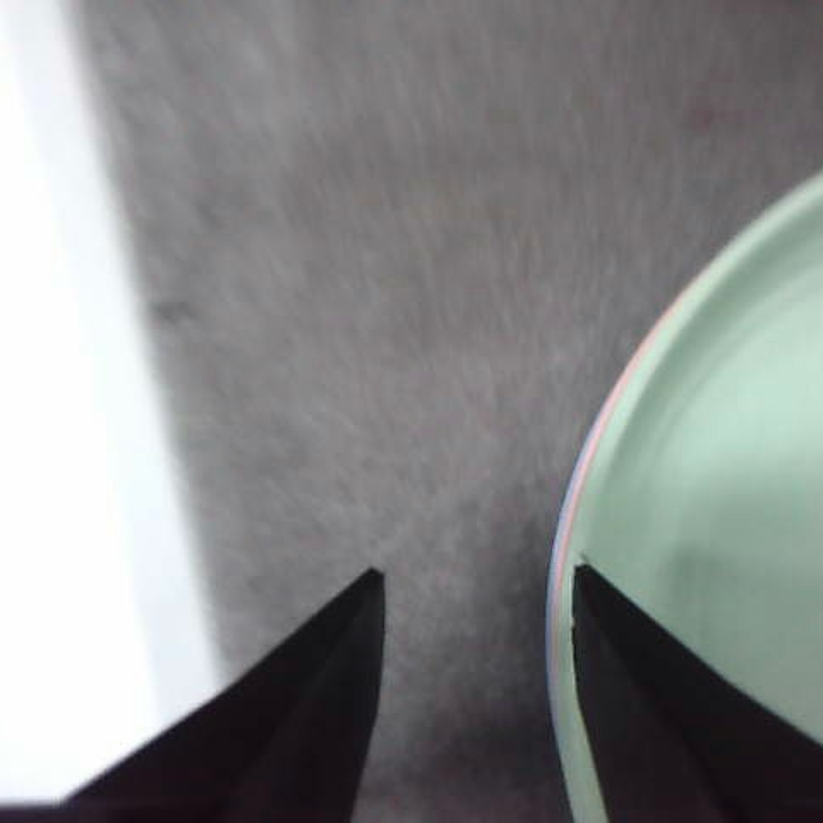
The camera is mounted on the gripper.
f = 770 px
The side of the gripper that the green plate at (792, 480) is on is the right.
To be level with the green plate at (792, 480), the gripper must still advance 2.0 in.
